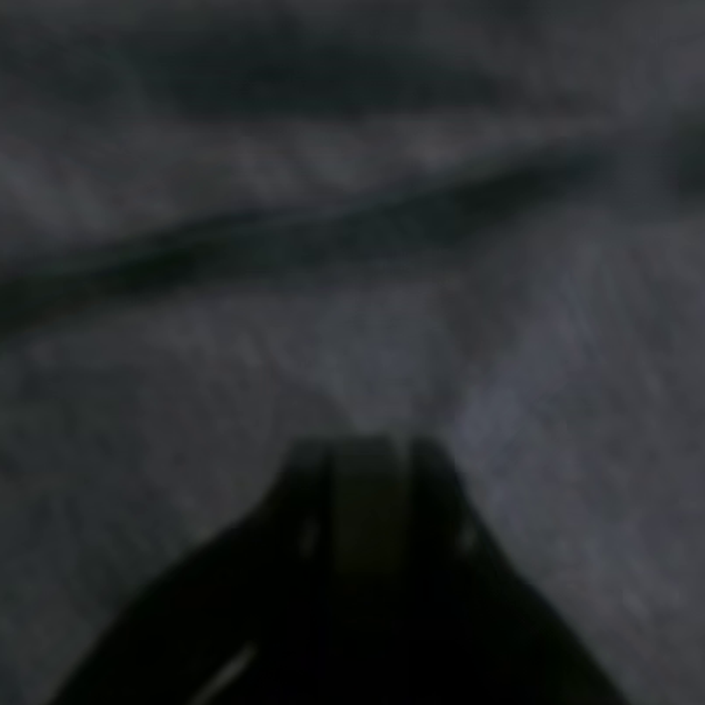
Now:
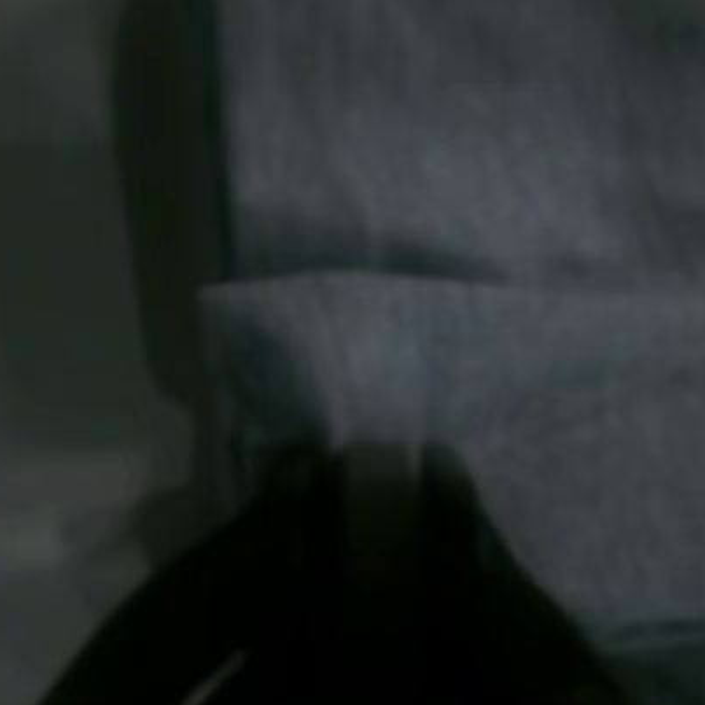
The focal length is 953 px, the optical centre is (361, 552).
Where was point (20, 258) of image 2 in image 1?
out of view
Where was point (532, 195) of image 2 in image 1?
out of view
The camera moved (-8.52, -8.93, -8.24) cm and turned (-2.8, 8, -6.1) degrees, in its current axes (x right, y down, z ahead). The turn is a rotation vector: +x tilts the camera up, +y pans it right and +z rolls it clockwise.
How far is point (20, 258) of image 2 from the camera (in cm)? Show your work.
Same point in image 1: out of view, so can't triangulate
Depth by eye ≈ 13.2 cm
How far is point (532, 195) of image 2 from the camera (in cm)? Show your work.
Same point in image 1: out of view, so can't triangulate
Depth by eye ≈ 15.1 cm
